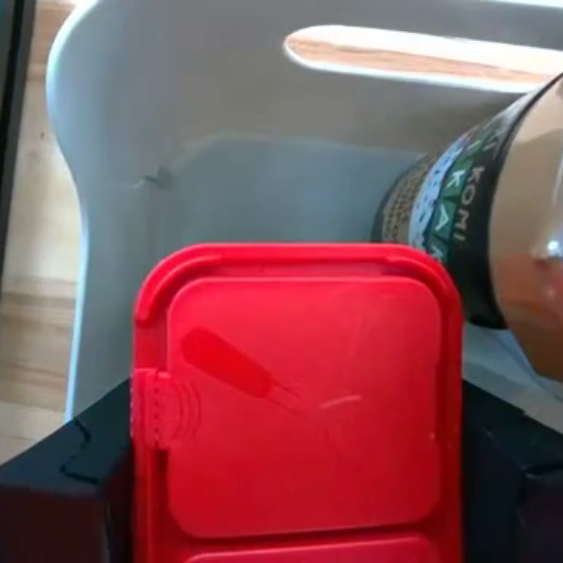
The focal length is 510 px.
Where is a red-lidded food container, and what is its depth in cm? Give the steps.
Pixel: (297, 366)
Edges: (133, 403), (460, 403)
Span in the image = 460 - 133 = 327 px
True span ~ 4.6 cm
Depth = focal length * true span / span in the image = 510 * 4.6 / 327 = 7.2 cm
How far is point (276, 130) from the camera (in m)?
0.16
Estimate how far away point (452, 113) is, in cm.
15.8
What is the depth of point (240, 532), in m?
0.07
